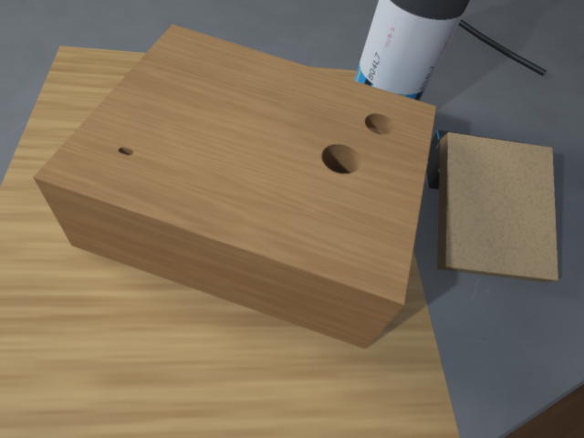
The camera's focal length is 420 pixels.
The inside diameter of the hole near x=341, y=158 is 24 mm.
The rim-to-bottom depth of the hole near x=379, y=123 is 12 mm.
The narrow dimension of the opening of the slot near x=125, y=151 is 4 mm.
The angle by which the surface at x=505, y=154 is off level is 21°.
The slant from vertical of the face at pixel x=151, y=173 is 90°.
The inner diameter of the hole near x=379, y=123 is 19 mm.
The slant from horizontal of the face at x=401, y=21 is 90°.
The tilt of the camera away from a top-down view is 35°.
